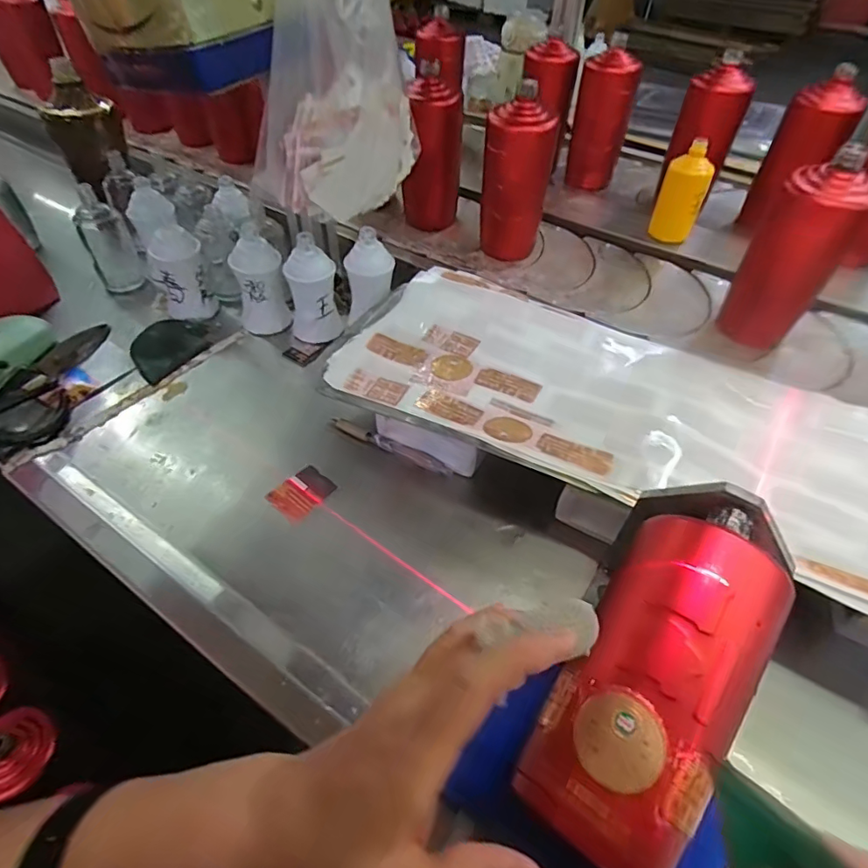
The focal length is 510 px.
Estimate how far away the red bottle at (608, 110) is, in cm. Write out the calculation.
Edge pixels: (616, 45), (587, 191)
True span ≈ 22.8 cm
Span in pixels = √((616 − 587)² + (191 − 45)²) = 149 px
Distance from the camera = focal length × true span / span in pixels = 510 × 22.8 / 149 = 78.0 cm
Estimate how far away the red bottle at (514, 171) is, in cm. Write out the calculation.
Edge pixels: (525, 78), (511, 262)
True span ≈ 22.9 cm
Span in pixels = √((525 − 511)² + (262 − 78)²) = 185 px
Distance from the camera = focal length × true span / span in pixels = 510 × 22.9 / 185 = 63.1 cm
